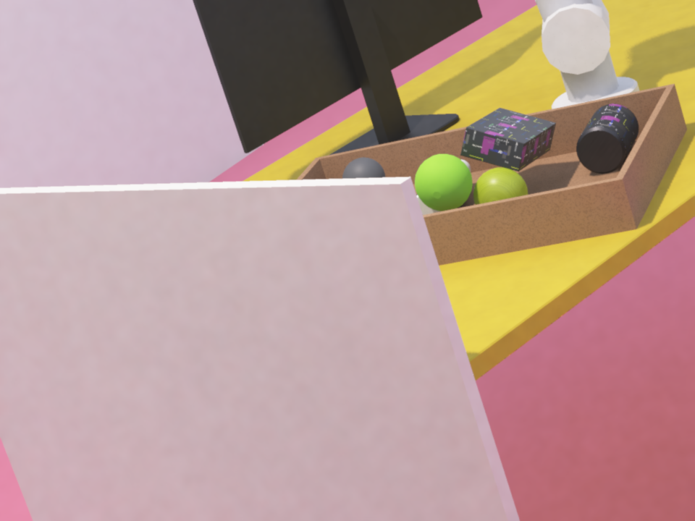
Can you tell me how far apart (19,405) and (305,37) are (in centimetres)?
76.5

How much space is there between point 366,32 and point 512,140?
1.983 feet

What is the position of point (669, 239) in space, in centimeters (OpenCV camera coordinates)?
(70.9, -4.7, 514.7)

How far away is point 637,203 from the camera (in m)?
3.218

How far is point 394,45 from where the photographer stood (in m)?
3.976

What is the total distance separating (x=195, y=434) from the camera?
10.963 feet

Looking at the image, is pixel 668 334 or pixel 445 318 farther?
pixel 668 334

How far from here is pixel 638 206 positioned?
321.9 centimetres

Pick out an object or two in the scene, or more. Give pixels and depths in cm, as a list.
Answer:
- can (607,139): 342.5 cm

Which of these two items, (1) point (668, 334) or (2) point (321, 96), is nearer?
(2) point (321, 96)

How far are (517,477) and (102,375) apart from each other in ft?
3.480

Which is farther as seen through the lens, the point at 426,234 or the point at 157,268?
the point at 157,268

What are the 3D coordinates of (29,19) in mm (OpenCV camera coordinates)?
(-850, -645, 6242)

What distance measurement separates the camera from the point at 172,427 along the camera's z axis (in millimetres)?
3372

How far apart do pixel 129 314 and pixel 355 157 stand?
56.5 cm

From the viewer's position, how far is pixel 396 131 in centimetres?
394.4

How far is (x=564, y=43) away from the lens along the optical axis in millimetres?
3672

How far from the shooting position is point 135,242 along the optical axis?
3.236 metres
